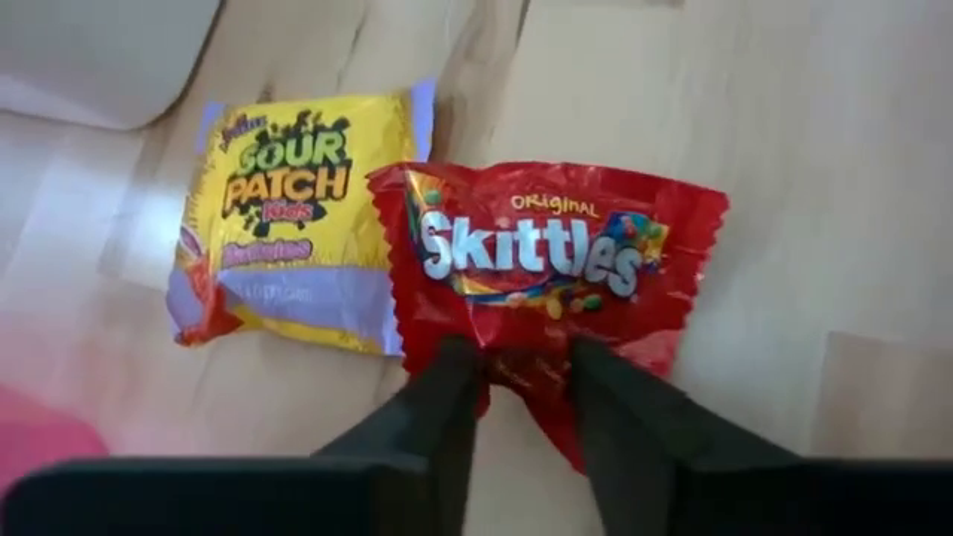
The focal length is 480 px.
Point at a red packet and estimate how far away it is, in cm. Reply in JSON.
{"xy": [551, 252], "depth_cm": 9.9}
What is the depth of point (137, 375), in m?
0.152
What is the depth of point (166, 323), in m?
0.154
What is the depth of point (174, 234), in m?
0.161
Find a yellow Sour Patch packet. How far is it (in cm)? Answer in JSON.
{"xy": [279, 270], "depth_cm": 12.5}
